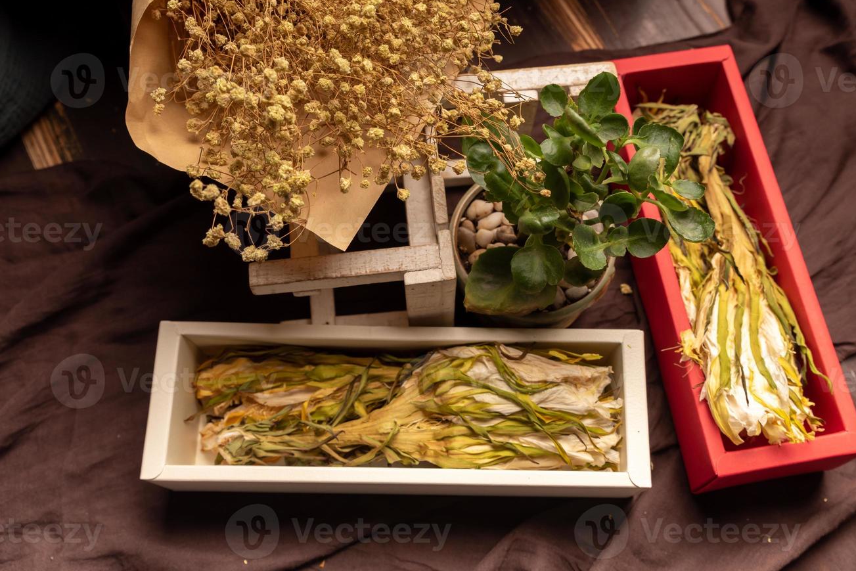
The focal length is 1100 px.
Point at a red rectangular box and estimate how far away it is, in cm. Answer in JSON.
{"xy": [792, 276], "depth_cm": 69.0}
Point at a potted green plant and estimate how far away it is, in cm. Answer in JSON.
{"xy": [567, 209], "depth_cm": 57.9}
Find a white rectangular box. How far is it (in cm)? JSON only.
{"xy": [205, 476], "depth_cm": 61.7}
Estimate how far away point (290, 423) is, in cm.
65.8
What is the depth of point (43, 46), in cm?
73.8
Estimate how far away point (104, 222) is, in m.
0.739
